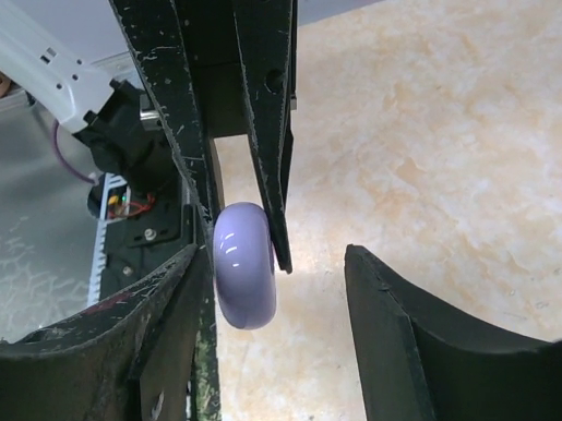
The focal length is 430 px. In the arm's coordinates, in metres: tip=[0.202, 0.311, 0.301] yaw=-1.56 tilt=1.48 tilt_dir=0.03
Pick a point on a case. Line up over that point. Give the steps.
Case: pixel (244, 263)
Where the gripper would land: (283, 266)
Error right in the picture: about -0.010 m
Error up in the picture: about -0.004 m
Picture right, in the arm's axes = (cos(yaw), sin(yaw)) = (cos(-1.56), sin(-1.56)) = (0.011, -1.000)
Picture up, in the arm's axes = (-sin(yaw), cos(yaw)) = (1.000, 0.011)
Move = error right * picture right + error up * picture up = -0.010 * (0.011, -1.000) + (-0.004) * (1.000, 0.011) = (-0.004, 0.010) m
New position = tip + move = (0.202, 0.311) + (-0.004, 0.010) = (0.198, 0.321) m
Distance to move = sqrt((-0.004)^2 + 0.010^2) = 0.011 m
Lined up before moving (within 0.02 m)? 0.011 < 0.02, so yes
